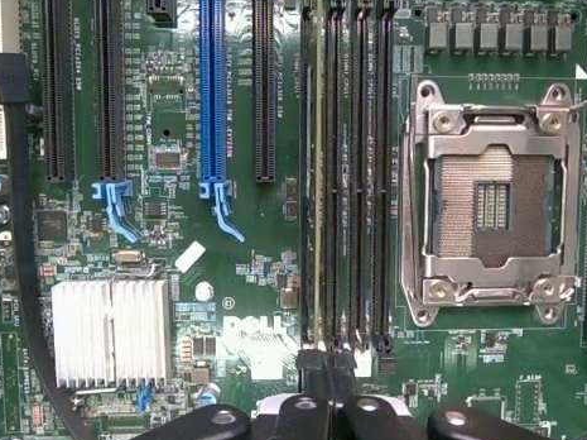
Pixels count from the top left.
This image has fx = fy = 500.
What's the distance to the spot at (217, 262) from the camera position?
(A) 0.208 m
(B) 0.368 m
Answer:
A
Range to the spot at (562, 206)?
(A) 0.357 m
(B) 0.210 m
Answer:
B
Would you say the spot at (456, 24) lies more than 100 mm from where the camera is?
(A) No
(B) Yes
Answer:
B
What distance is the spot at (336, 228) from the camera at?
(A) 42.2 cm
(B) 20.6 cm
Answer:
B
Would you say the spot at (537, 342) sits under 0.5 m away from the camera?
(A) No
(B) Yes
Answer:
B
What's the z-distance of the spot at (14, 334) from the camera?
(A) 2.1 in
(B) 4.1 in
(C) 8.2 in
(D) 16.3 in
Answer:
C
